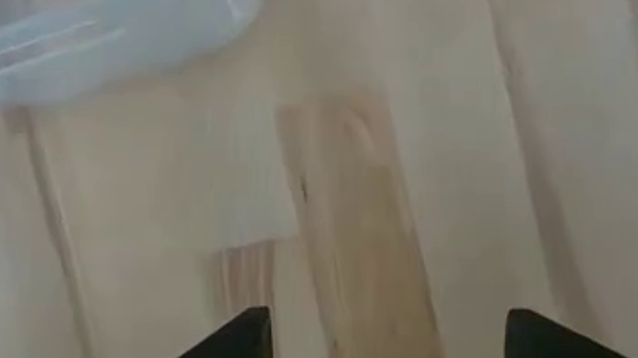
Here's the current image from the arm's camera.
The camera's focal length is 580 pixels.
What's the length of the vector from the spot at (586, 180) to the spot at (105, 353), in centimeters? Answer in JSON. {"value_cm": 20.9}
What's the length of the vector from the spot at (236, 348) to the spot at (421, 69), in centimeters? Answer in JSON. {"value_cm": 16.9}
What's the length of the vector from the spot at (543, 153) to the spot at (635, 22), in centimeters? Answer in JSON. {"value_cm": 5.9}
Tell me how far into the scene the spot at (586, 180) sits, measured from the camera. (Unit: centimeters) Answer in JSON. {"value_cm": 21.8}
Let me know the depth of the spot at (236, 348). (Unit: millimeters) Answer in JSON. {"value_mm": 85}
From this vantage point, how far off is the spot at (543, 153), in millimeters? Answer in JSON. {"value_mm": 221}
